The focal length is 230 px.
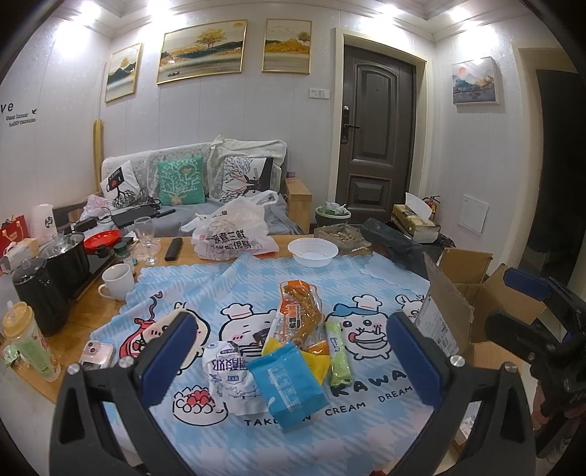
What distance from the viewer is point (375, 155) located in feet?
6.660

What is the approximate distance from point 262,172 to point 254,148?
22.2cm

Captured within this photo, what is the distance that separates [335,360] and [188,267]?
1.466 ft

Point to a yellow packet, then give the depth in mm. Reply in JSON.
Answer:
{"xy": [317, 364], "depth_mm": 284}

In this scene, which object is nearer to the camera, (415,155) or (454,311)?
(454,311)

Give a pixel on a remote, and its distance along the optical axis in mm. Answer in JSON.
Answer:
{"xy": [173, 249], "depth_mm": 638}

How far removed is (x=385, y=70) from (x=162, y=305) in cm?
261.4

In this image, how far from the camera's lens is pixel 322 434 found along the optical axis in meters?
0.208

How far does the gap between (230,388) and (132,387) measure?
0.256 m

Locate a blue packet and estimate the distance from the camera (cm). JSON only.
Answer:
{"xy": [286, 388], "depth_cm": 22.7}

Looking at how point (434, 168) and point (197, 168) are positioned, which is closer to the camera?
point (197, 168)

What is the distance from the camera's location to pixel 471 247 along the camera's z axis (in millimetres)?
1466

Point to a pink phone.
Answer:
(95,353)

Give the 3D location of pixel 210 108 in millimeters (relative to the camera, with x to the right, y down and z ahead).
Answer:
(-674, -1160, 1511)

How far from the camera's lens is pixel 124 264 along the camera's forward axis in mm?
428

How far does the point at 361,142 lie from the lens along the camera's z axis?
1965 mm

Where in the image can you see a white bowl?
[313,253]

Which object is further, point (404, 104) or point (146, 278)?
point (404, 104)

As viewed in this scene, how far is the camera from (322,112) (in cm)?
163.2

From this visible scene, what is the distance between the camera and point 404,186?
2196mm

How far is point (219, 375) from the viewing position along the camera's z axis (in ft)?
0.835

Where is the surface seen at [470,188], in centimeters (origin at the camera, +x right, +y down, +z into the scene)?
(152.7, -51.4, 142.1)

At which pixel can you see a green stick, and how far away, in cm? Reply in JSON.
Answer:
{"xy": [339, 357], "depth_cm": 31.8}
